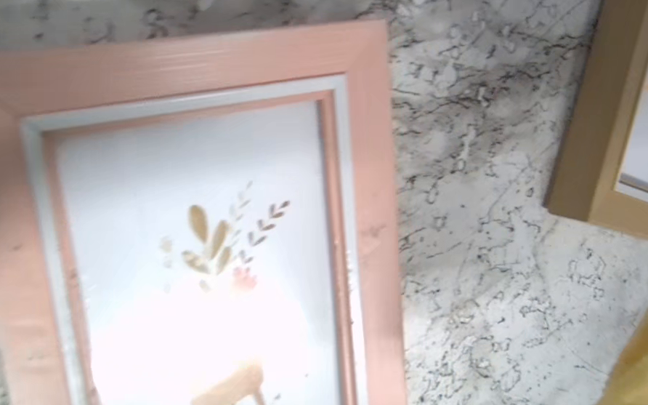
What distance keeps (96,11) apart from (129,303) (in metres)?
0.09

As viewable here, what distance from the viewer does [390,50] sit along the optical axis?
203mm

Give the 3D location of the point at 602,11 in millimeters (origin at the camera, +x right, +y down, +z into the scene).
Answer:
(131, -88, 255)

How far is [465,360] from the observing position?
263mm

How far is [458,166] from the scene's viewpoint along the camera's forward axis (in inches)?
9.16

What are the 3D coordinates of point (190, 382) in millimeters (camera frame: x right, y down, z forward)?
(-49, 60, 176)

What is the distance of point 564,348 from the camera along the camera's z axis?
302 mm

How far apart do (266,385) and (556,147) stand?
178 millimetres

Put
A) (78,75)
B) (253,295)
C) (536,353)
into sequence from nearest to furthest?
(78,75)
(253,295)
(536,353)

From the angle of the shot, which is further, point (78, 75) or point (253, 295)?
point (253, 295)

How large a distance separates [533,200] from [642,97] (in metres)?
0.07

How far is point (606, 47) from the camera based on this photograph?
0.25 metres

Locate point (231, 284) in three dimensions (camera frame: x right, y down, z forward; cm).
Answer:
(-3.5, 2.8, 17.8)

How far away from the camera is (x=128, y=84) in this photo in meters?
0.14

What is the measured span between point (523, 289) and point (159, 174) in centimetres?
20.0

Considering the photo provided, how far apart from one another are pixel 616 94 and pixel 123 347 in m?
0.24

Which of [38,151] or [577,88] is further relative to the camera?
[577,88]

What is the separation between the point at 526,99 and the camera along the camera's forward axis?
24.8 centimetres

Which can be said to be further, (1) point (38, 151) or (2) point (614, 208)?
(2) point (614, 208)

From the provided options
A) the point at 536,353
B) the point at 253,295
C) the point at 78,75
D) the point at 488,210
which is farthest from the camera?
the point at 536,353

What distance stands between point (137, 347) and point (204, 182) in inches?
2.26

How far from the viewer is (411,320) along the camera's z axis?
239 millimetres

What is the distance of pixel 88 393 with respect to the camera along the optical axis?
0.15 meters
